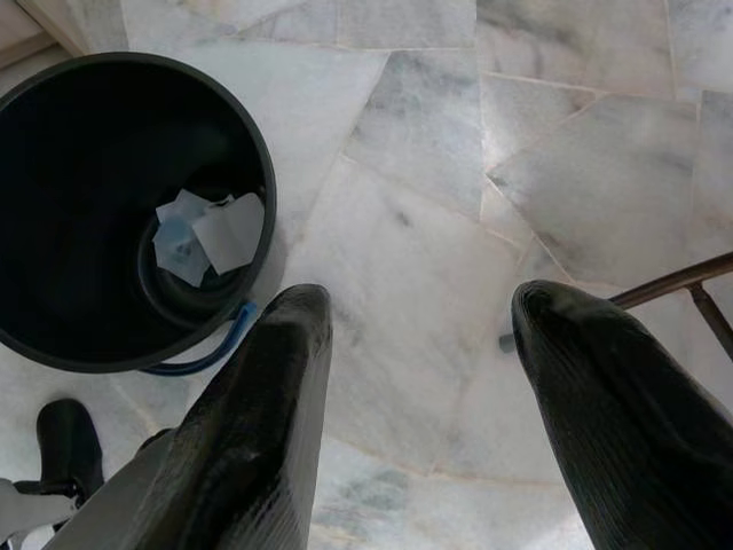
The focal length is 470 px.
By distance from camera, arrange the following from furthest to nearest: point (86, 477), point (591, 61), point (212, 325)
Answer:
point (591, 61) > point (86, 477) > point (212, 325)

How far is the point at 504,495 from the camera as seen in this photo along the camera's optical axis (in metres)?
0.67

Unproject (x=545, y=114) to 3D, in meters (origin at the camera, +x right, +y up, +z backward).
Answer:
(0.279, 0.241, -0.717)

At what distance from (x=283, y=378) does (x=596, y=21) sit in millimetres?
865

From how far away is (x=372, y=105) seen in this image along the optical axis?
2.307 ft

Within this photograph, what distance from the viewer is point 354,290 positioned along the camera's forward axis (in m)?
0.68

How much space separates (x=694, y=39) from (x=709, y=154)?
0.602ft

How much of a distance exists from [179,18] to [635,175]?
73.9 cm

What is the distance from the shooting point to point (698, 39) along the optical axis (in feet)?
2.42

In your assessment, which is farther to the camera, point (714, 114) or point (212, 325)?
point (714, 114)

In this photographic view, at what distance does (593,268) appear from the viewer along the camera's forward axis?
70.5 centimetres

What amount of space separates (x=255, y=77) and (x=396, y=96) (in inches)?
8.42

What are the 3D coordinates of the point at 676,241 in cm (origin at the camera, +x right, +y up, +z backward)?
(48.0, 4.5, -71.7)

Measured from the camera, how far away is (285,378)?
6.3 cm

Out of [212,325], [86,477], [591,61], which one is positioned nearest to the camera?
[212,325]

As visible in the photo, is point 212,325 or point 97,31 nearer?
point 212,325

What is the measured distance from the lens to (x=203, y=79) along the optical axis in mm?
424

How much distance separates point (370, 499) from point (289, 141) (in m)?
0.53

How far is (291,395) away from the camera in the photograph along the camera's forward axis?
0.06 m

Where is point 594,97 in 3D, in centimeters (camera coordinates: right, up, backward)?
(35.8, 26.9, -72.4)

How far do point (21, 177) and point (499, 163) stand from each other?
0.60m

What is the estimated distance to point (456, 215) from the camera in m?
0.70
